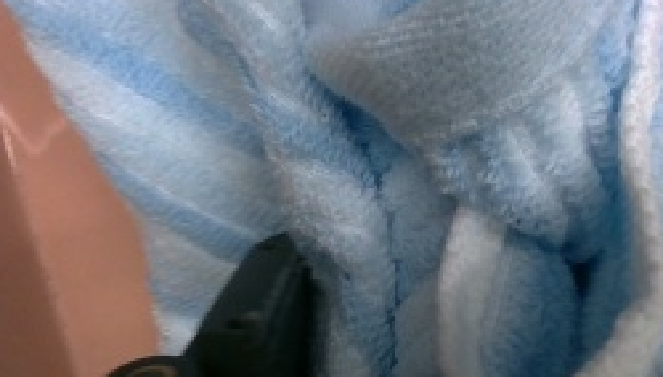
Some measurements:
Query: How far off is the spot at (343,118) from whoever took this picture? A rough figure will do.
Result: 88mm
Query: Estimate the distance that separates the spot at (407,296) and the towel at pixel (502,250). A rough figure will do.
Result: 16mm
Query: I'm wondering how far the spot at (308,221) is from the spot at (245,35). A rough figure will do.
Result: 28mm
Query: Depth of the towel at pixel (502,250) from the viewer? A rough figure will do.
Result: 78mm
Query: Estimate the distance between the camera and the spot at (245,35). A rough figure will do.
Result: 88mm
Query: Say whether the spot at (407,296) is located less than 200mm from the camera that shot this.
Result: yes
